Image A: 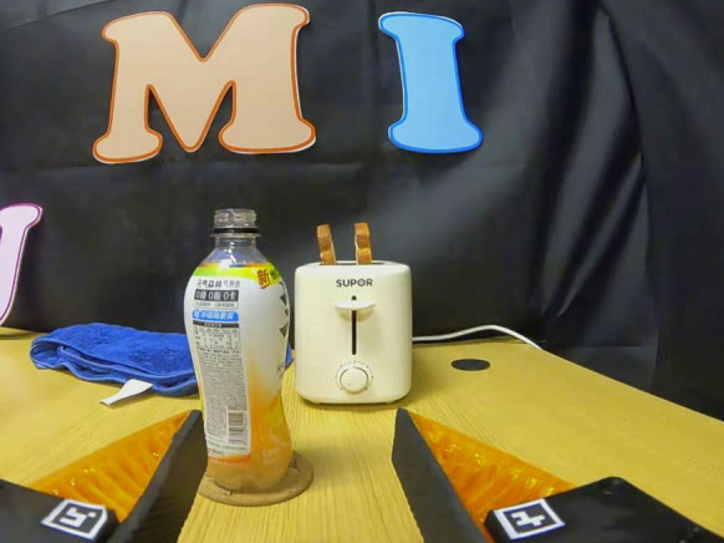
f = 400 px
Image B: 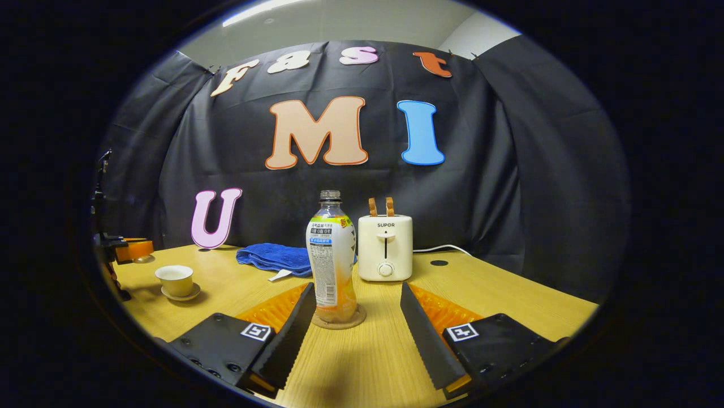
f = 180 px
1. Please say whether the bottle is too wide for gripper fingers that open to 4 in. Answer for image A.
Nope
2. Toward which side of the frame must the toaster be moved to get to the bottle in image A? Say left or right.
left
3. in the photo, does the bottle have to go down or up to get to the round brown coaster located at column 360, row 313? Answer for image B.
down
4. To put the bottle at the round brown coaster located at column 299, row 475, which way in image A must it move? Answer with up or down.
down
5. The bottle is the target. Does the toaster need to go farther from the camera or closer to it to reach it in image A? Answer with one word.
closer
